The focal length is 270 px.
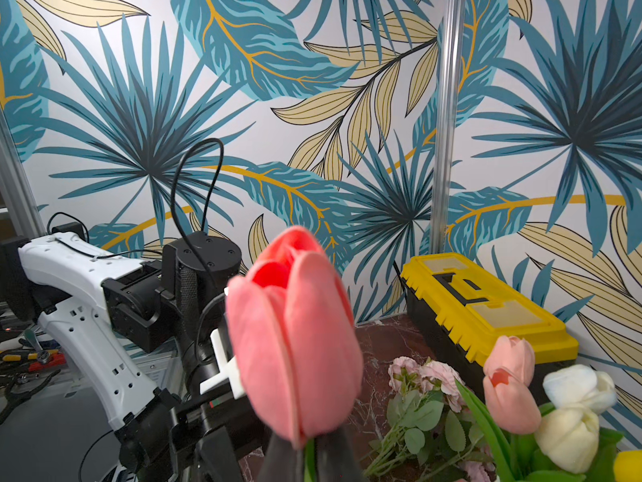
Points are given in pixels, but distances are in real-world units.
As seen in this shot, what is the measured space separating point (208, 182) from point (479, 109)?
68.3 cm

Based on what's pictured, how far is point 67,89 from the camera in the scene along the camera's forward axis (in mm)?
506

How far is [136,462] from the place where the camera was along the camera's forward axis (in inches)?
14.91

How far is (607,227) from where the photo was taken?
0.490 meters

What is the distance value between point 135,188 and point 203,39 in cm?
33.5

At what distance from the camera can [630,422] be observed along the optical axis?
499 millimetres

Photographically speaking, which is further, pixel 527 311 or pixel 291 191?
pixel 291 191

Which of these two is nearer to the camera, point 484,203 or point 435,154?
point 484,203

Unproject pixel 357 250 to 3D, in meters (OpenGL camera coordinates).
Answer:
(0.107, -0.025, -0.816)

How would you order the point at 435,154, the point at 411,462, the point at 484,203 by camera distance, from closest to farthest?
the point at 411,462 → the point at 484,203 → the point at 435,154

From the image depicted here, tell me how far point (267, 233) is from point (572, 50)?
693 mm

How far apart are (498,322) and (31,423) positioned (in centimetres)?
97.1

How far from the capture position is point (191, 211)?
64.2cm

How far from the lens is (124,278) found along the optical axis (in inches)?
11.89

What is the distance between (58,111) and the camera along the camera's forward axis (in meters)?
0.511

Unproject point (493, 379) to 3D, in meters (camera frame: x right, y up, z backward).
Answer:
(0.135, -0.102, -0.222)

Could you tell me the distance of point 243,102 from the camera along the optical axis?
1.986 ft

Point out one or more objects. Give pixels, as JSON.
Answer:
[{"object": "bloom", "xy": [297, 333]}]
